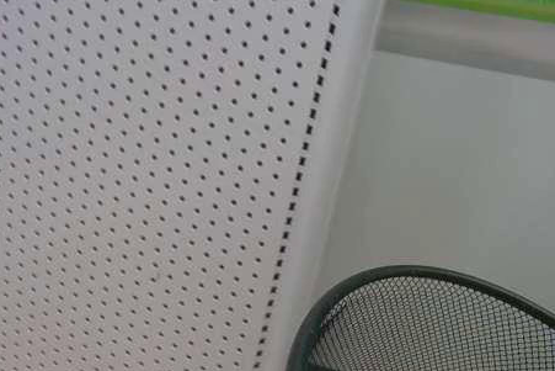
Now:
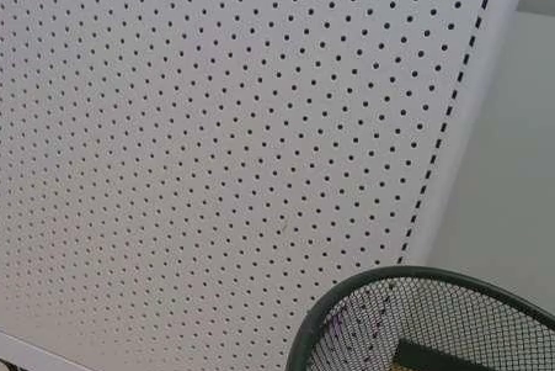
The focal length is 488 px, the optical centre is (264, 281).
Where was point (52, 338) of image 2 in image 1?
out of view
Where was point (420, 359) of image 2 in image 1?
out of view
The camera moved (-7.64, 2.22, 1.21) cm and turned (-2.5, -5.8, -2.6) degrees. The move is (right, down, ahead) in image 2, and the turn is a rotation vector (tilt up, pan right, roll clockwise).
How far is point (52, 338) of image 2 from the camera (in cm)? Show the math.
In image 1: out of view, so can't triangulate
Depth ≈ 63.8 cm
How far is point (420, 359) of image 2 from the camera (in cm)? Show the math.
In image 1: out of view, so can't triangulate
Depth ≈ 102.6 cm
